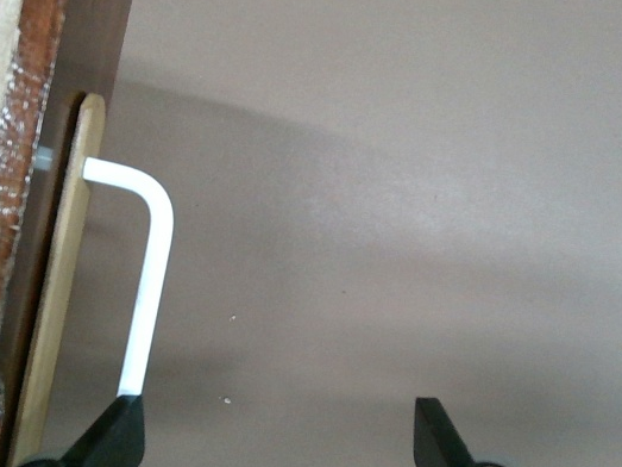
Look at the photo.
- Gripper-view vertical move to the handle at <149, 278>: up
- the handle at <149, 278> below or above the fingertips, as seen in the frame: above
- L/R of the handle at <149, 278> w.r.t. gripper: left
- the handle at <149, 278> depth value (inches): 5.5
